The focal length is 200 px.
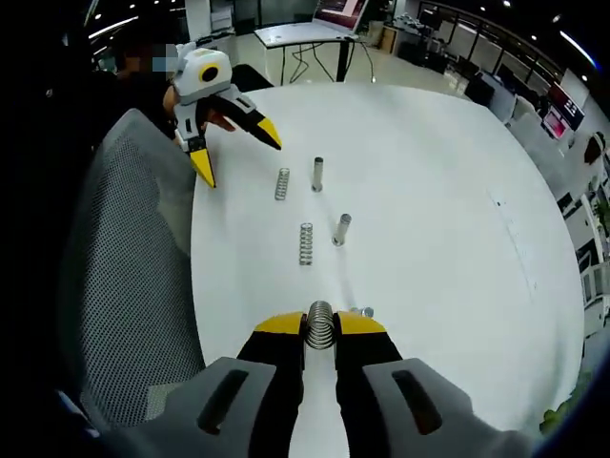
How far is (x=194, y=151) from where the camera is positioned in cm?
19.7

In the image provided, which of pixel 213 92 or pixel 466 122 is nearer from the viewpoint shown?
pixel 213 92

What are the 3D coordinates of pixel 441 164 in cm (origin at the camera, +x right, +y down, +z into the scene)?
(26.9, -12.9, 34.5)

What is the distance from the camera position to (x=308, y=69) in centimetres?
179.3

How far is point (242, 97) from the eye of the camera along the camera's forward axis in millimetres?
231

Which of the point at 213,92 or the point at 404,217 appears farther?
the point at 404,217

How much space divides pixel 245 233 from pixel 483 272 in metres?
0.38

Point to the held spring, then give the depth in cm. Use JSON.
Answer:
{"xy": [319, 324], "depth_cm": 10.9}

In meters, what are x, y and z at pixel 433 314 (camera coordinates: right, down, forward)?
(0.158, 0.115, 0.213)

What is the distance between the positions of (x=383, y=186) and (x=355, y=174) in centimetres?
5.0

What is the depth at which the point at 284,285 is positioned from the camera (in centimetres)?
23.1

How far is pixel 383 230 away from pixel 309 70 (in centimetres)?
233.1

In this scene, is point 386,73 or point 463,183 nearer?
point 463,183

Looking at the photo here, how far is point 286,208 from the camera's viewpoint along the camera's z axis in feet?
0.92

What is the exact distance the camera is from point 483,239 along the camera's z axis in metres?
0.27

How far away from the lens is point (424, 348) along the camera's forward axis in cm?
19.2

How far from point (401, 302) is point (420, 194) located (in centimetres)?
18.4

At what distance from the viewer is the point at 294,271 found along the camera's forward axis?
0.786 ft
